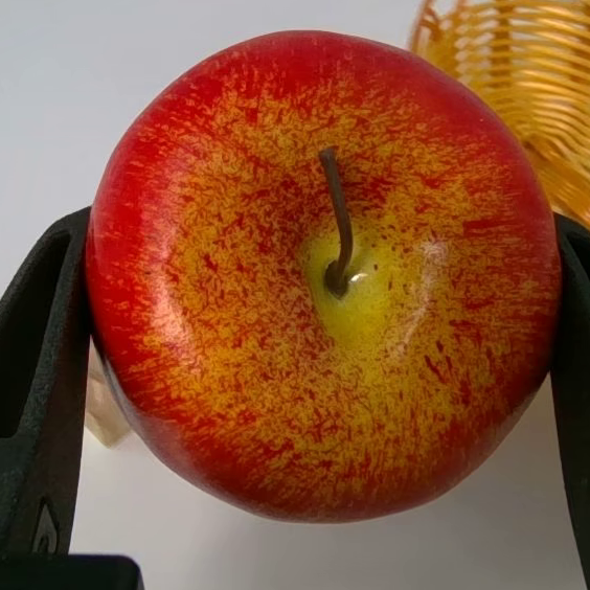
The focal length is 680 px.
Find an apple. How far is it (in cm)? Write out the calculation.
Position in the image: (321, 255)
Edge pixels: (286, 32), (361, 518)
Apparent span = √((361 - 286)² + (518 - 32)²) = 492 px
Real span ≈ 7.3 cm
Distance = focal length · real span / apparent span = 680 · 7.3 / 492 = 10.1 cm
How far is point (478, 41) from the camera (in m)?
0.255
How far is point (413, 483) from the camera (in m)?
0.092
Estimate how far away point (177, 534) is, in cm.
17.7
